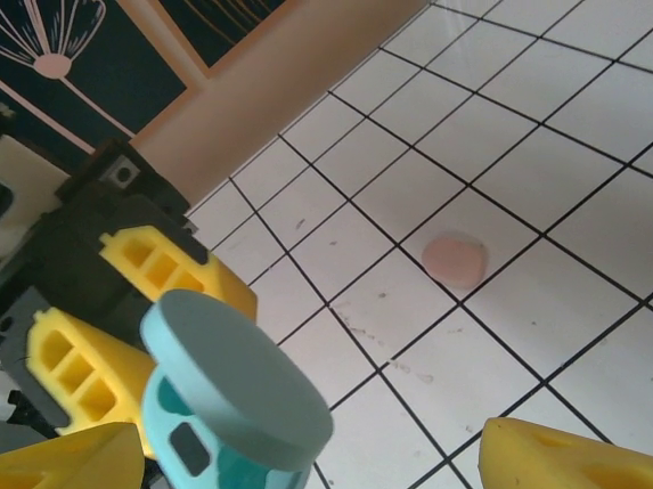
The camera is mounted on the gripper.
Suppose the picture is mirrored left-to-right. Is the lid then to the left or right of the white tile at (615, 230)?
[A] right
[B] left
[A] right
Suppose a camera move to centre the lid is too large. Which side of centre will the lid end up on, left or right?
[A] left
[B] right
[B] right
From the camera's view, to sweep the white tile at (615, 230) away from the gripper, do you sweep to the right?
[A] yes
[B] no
[A] yes
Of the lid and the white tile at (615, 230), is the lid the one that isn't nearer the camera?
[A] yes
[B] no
[B] no
